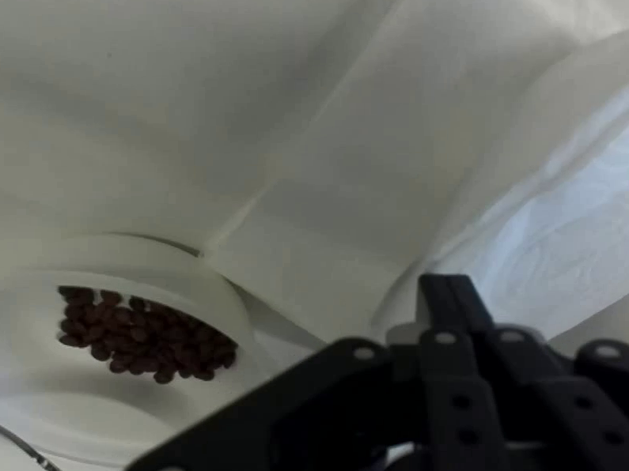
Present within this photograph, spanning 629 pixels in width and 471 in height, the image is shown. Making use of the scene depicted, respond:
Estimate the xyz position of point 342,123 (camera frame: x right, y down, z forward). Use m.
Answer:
(0.010, -0.042, 0.217)

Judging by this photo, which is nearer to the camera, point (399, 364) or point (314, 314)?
point (399, 364)

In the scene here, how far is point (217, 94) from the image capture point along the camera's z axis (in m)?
0.211

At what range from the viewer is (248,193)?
0.794 ft

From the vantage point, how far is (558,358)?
125 millimetres

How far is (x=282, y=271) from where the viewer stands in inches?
10.45

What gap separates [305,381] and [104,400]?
238mm

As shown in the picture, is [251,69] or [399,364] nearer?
[399,364]

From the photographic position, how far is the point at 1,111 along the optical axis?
0.220 meters

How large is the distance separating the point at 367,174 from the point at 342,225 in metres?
0.029

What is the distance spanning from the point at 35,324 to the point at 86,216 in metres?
0.079

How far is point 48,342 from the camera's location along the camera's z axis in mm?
305

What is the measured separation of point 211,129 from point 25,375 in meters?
0.167

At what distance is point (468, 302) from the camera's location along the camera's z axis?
14.6 cm

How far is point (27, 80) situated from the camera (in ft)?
0.692

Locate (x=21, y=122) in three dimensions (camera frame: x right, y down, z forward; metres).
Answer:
(-0.109, -0.042, 0.224)

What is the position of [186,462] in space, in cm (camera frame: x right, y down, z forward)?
(-2.0, 3.5, 8.9)

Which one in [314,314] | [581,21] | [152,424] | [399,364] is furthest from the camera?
[152,424]

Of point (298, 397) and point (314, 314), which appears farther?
point (314, 314)

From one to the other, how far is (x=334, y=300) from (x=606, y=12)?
6.35 inches

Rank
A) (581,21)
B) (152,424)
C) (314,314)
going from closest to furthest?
(581,21), (314,314), (152,424)

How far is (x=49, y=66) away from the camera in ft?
0.680

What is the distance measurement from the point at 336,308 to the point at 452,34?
0.138m
